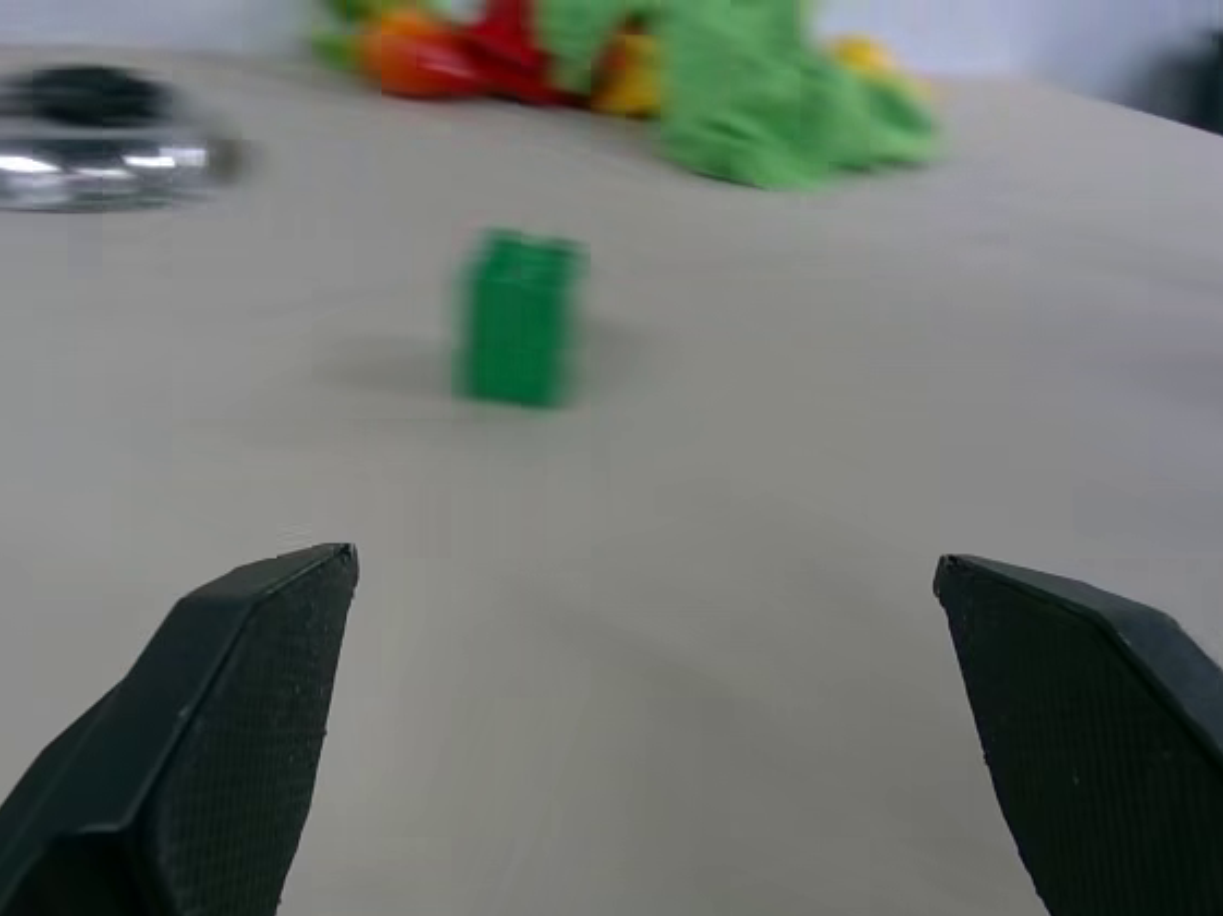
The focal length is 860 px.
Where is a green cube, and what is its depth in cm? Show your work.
Pixel: (517, 317)
Edges: (460, 311), (574, 325)
Apparent size = sqrt((574 - 460)^2 + (325 - 311)^2) = 115 px
True size ≈ 3.3 cm
Distance from the camera = focal length * true size / apparent size = 860 * 3.3 / 115 = 24.7 cm
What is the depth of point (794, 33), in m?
0.483
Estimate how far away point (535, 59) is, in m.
0.525
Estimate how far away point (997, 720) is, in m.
0.089
